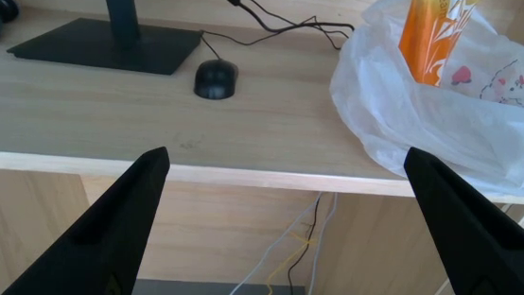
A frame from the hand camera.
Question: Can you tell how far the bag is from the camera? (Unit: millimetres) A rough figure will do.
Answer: 213

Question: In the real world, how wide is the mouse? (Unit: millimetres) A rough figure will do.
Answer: 49

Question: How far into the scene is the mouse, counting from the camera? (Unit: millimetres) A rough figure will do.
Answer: 370

